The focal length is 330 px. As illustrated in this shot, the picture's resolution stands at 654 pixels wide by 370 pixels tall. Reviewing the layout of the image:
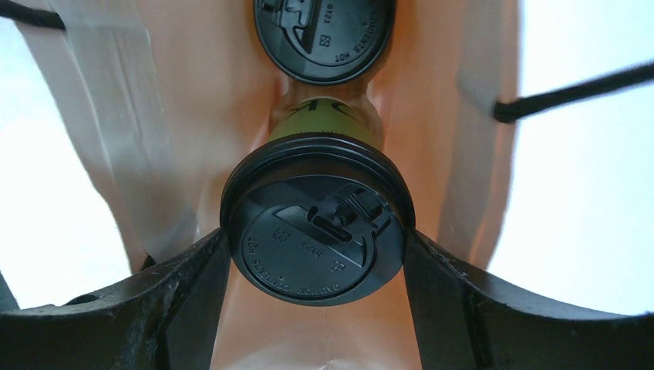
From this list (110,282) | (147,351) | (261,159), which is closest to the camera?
(147,351)

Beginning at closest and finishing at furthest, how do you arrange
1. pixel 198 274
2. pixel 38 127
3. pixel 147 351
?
1. pixel 147 351
2. pixel 198 274
3. pixel 38 127

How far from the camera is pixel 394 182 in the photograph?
0.459 feet

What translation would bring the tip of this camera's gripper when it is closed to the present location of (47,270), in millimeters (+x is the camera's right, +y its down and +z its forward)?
(-228, 49, 123)

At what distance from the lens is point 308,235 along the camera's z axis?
13.8cm

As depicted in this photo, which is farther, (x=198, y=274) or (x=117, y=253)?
(x=117, y=253)

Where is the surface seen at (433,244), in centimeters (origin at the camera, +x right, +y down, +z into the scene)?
(3.8, 2.1, 12.0)

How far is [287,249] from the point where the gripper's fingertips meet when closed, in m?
0.016

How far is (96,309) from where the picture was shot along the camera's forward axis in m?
0.062

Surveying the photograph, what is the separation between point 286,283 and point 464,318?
84mm

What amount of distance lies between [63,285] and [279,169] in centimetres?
27.3

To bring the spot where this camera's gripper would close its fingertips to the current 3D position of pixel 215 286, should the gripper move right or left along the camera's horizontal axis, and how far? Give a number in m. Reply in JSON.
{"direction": "left", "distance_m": 0.036}

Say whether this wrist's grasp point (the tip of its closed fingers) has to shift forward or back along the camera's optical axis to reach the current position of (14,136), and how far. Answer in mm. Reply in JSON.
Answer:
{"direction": "forward", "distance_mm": 80}

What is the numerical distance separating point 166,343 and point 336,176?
7.6 cm

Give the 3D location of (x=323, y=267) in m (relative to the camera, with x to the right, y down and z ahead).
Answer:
(-0.002, 0.034, 0.143)

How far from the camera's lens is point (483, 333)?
72mm

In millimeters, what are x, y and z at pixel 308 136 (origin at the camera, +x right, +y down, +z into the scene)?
(-8, -21, 139)

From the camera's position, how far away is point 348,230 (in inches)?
5.37

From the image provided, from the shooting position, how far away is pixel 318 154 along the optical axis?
138 mm

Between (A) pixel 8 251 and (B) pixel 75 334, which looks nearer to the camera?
(B) pixel 75 334

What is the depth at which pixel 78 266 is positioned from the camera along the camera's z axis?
0.285m

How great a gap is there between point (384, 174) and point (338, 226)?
0.029 m

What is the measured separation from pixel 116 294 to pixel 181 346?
2.4 centimetres

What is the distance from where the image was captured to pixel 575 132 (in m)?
0.296

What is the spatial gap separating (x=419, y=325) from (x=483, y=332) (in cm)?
5.0

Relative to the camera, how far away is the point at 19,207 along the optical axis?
24.5cm

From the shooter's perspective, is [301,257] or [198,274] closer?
[198,274]
